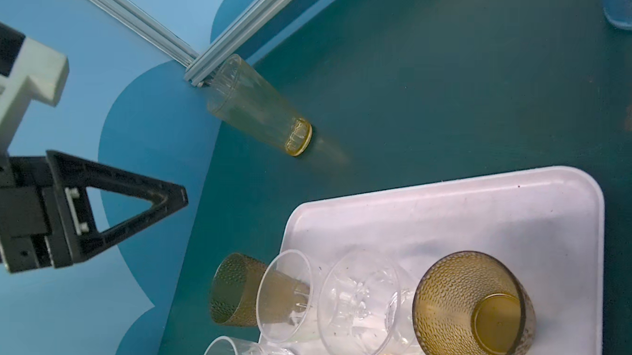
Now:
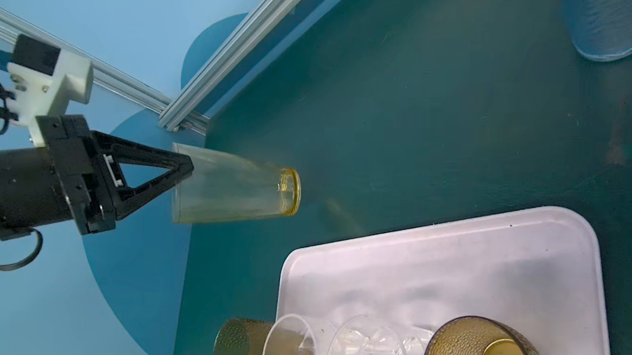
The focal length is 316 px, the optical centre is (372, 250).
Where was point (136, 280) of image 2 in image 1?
hidden
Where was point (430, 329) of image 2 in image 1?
hidden
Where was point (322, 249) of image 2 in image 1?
[329, 204]
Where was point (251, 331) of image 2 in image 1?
[250, 266]
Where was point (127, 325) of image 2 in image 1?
[131, 265]
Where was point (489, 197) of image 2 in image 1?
[500, 159]
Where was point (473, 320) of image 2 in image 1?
[472, 257]
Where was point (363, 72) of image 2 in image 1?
[390, 36]
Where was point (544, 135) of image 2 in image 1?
[563, 100]
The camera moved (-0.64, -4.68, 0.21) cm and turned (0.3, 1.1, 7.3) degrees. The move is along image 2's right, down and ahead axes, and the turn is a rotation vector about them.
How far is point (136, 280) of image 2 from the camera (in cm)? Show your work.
Match in image 1: hidden, so can't triangulate
Depth by eye ≈ 67.2 cm
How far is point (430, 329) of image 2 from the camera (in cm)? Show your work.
Match in image 1: hidden, so can't triangulate
Depth by eye ≈ 31.0 cm
